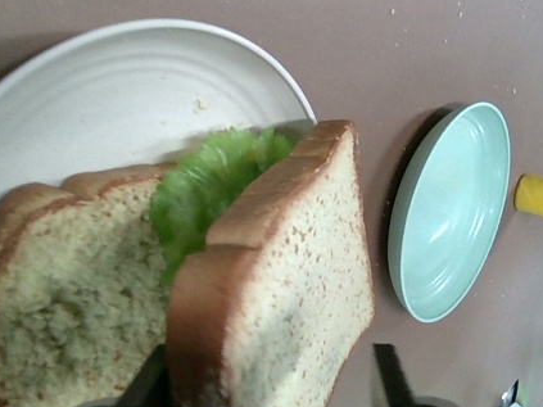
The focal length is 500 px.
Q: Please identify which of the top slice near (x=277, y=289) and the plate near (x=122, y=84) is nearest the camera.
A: The top slice
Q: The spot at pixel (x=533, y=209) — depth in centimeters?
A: Roughly 61 centimetres
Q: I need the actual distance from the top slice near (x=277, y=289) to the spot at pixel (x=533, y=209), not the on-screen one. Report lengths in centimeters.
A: Roughly 56 centimetres
